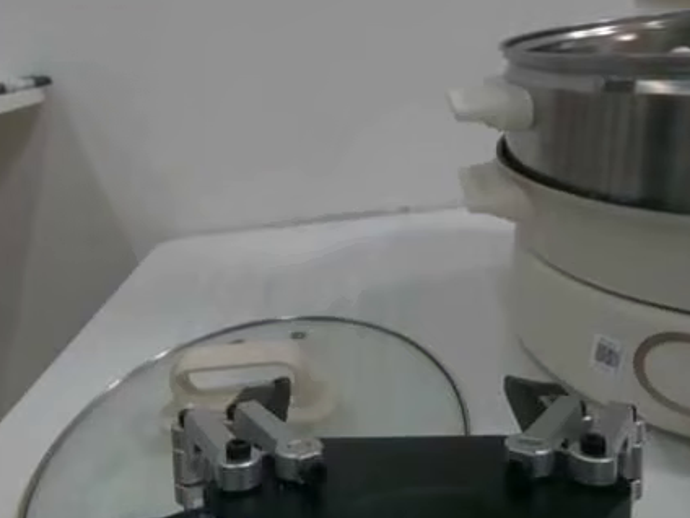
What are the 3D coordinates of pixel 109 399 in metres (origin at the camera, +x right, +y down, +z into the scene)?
(-0.183, 0.110, 0.424)

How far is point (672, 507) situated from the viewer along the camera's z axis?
0.271 m

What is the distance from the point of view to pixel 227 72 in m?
0.645

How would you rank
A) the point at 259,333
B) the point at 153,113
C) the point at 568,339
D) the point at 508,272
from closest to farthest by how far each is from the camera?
the point at 568,339, the point at 259,333, the point at 508,272, the point at 153,113

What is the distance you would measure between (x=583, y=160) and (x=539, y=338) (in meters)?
0.137

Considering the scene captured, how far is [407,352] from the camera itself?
16.59 inches

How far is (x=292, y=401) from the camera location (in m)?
0.350

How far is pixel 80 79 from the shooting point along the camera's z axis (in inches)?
25.81

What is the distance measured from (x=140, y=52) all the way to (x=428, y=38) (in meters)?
0.337

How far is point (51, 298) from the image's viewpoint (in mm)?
783

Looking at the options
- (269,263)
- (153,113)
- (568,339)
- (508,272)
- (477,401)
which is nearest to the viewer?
(568,339)

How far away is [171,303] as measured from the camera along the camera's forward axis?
1.857 feet

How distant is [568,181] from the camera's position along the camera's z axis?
298 millimetres

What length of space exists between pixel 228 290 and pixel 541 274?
1.111 ft

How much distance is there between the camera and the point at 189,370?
0.345 m

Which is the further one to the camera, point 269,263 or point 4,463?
point 269,263

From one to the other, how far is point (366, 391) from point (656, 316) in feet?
0.643

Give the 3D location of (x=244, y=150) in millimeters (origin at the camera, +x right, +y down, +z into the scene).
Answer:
(-126, -136, 684)

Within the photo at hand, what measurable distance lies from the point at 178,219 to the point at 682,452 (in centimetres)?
61.9

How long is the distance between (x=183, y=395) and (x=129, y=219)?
1.439 feet

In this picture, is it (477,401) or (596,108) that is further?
(477,401)

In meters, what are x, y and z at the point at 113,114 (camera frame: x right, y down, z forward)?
(-0.285, -0.177, 0.672)

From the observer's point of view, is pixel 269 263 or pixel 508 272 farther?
pixel 269 263
